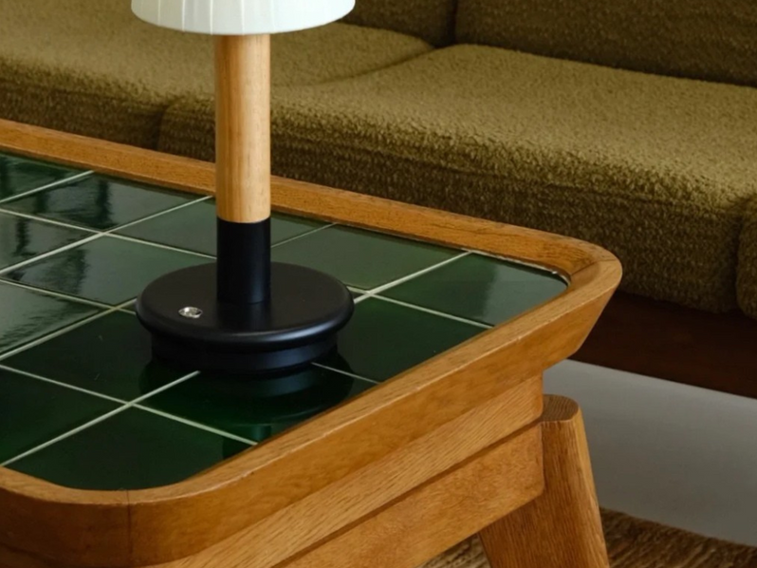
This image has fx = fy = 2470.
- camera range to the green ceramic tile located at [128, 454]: 1.26 m
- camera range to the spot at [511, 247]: 1.54 m
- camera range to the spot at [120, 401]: 1.32 m
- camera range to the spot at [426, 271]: 1.52 m
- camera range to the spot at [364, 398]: 1.31 m
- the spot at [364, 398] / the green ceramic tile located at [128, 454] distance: 0.13 m
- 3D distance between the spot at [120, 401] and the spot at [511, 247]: 0.32 m
